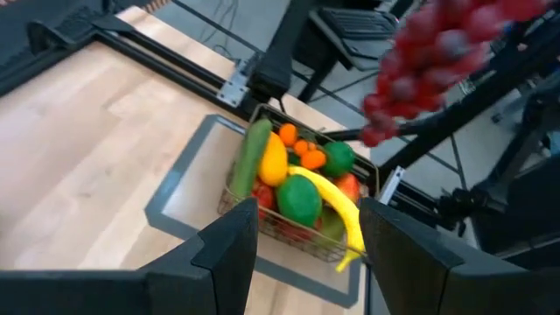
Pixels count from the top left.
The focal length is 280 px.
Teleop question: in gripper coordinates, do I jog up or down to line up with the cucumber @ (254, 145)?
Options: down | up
down
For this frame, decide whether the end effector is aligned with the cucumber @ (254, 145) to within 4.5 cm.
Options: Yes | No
No
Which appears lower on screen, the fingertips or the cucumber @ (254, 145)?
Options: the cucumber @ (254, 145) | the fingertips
the fingertips
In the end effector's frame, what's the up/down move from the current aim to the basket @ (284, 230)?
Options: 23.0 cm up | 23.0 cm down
23.0 cm down
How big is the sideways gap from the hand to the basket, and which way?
0.7 cm to the left.
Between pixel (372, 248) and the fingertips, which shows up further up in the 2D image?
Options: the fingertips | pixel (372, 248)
the fingertips
